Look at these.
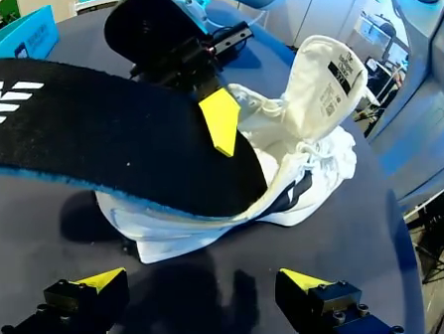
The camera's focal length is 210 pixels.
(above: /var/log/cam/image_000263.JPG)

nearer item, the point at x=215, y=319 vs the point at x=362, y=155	The point at x=215, y=319
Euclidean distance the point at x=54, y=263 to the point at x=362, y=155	18 inches
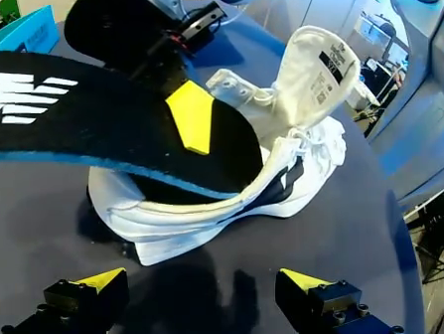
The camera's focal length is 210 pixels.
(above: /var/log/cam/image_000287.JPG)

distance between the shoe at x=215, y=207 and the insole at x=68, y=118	4 inches
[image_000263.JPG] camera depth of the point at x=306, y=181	7 inches
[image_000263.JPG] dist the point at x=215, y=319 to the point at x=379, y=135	30 inches
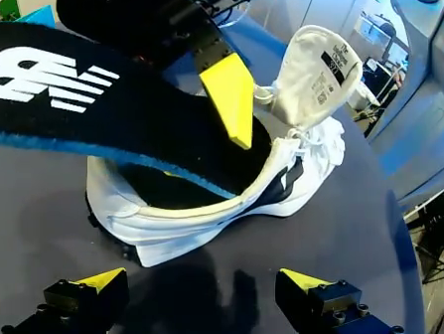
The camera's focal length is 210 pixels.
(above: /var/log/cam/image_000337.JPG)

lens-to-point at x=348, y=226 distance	9 inches
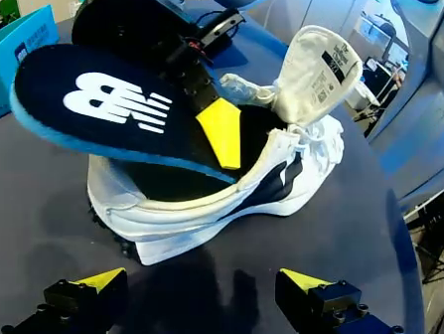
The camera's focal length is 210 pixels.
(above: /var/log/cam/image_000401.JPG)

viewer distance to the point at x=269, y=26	76 inches
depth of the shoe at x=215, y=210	5 inches
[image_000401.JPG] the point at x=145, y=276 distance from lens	6 inches
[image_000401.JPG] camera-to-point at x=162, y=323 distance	6 inches
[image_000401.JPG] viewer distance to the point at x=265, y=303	7 inches
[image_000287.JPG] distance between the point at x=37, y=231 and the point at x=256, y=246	9 inches
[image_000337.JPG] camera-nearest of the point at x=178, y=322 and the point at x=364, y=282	The point at x=178, y=322
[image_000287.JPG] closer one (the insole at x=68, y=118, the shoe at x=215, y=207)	The insole
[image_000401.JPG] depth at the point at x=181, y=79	5 inches
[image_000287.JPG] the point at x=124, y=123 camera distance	3 inches
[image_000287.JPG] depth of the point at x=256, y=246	8 inches
